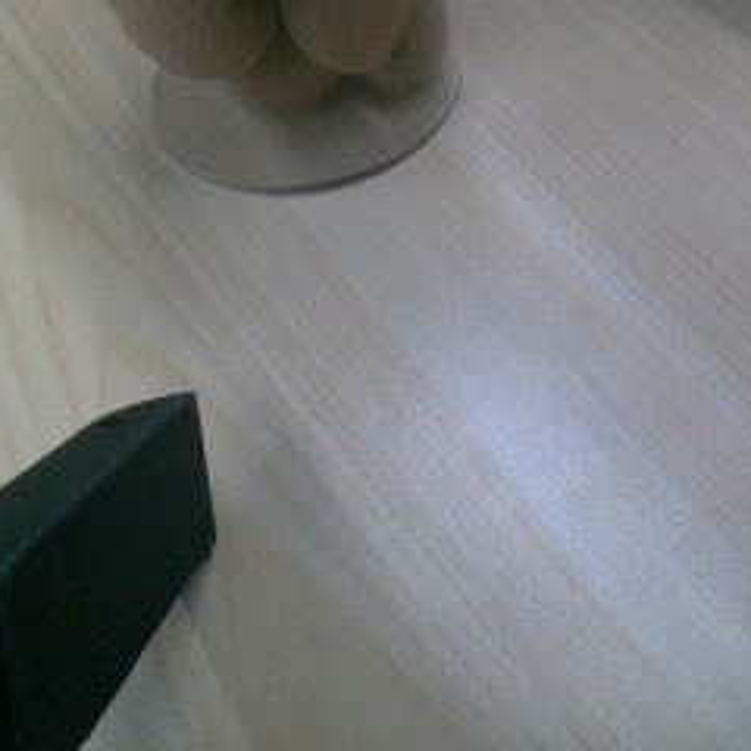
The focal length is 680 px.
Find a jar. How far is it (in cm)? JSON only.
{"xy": [301, 86], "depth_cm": 17.2}
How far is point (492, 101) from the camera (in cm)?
18.1
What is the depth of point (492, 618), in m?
0.118
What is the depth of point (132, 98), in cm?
18.1
